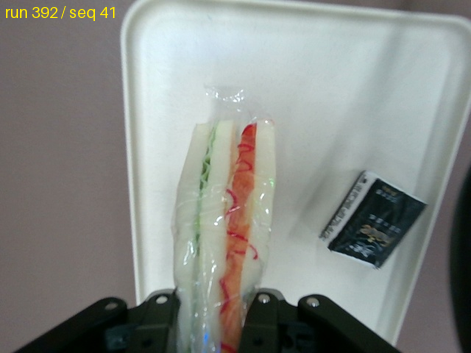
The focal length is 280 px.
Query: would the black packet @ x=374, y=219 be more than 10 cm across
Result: No.
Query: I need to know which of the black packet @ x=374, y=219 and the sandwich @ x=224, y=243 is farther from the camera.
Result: black packet
